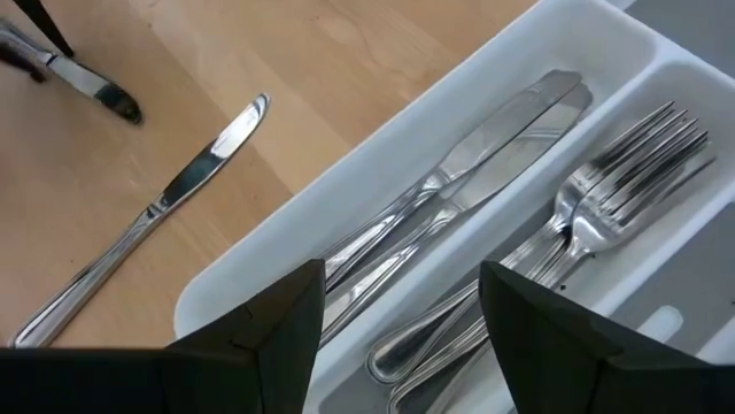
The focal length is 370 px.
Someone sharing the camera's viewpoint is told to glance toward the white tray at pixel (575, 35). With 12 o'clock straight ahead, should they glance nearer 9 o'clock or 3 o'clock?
3 o'clock
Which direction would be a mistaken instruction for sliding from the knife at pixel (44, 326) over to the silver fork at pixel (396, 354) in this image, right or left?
Left
